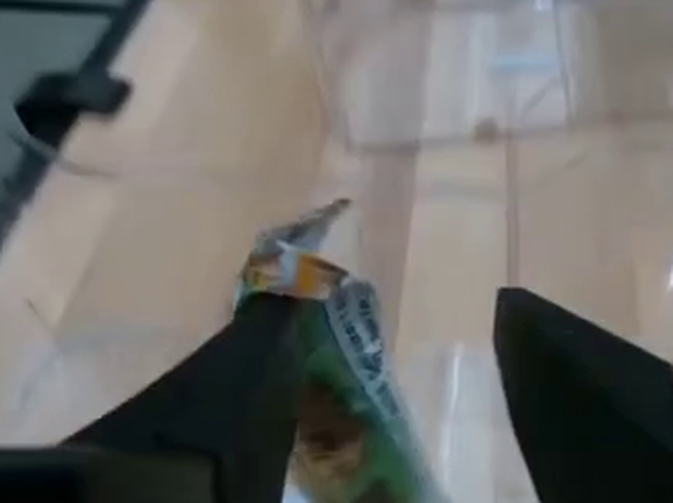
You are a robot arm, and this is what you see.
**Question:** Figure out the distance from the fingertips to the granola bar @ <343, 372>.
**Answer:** roughly 1.5 cm

